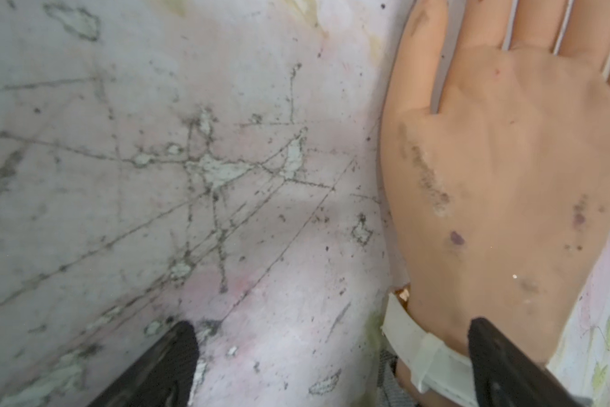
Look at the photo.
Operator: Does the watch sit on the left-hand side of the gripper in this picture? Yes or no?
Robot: no
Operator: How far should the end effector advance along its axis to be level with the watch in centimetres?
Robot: approximately 1.2 cm
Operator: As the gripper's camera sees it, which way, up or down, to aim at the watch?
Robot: down
